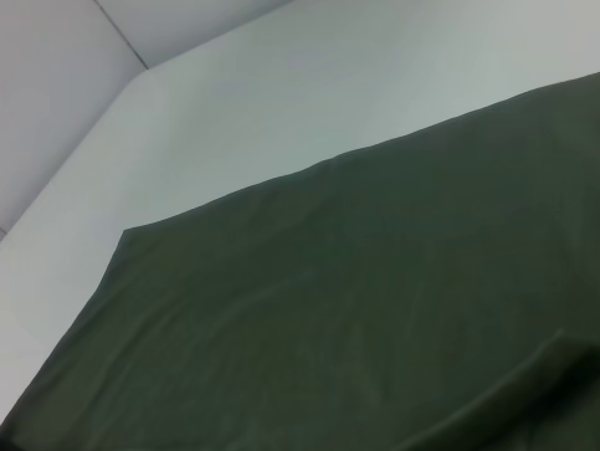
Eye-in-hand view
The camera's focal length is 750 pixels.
Which one is farther, camera-wise: point 39,142 or point 15,336?
[A] point 15,336 [B] point 39,142
B
depth from camera for point 302,30
[A] 1.544 m [B] 0.349 m [C] 0.572 m [D] 0.940 m
D
Order point 295,199 and point 517,225 by distance to the camera: which is closest?
[A] point 295,199 [B] point 517,225
B
How far off is point 339,59 from whoever took this picture?
[A] 0.229 m [B] 0.529 m [C] 0.348 m [D] 0.803 m
D
